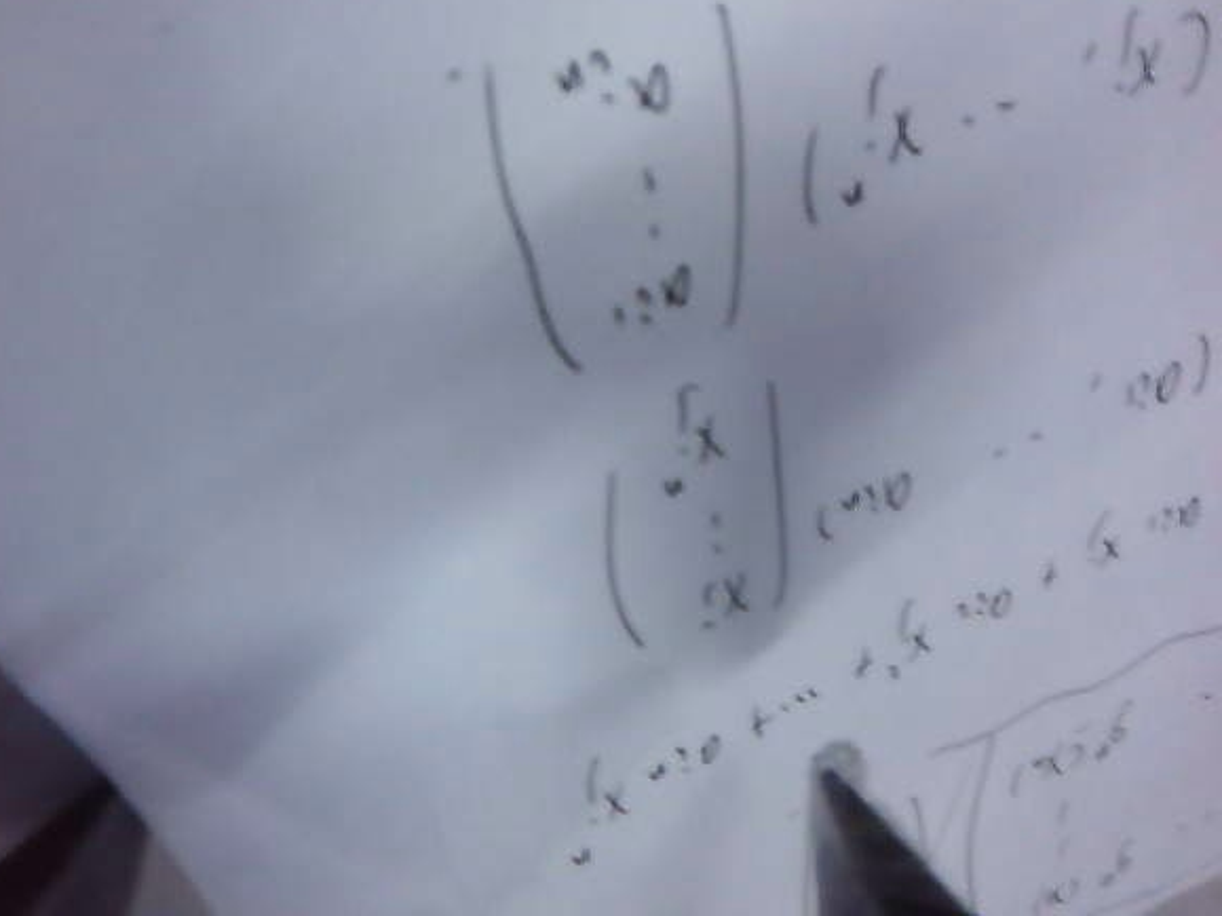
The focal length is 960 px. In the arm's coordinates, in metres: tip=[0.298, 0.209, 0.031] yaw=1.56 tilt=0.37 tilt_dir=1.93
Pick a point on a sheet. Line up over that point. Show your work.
Sheet: at (296, 326)
Where the gripper would land: (446, 709)
Gap right in the picture ~ -0.011 m
Gap up in the picture ~ 0.046 m
Picture right, in the arm's axes = (cos(yaw), sin(yaw)) = (cos(1.56), sin(1.56)) = (0.011, 1.000)
Picture up, in the arm's axes = (-sin(yaw), cos(yaw)) = (-1.000, 0.011)
Move = gap right * picture right + gap up * picture up = -0.011 * (0.011, 1.000) + 0.046 * (-1.000, 0.011) = (-0.046, -0.010) m
Target = tip + move = (0.298, 0.209) + (-0.046, -0.010) = (0.252, 0.199) m
Distance to move = sqrt((-0.046)**2 + (-0.010)**2) = 0.047 m
Lined up already (within 0.02 m)? 0.047 >= 0.02, so no
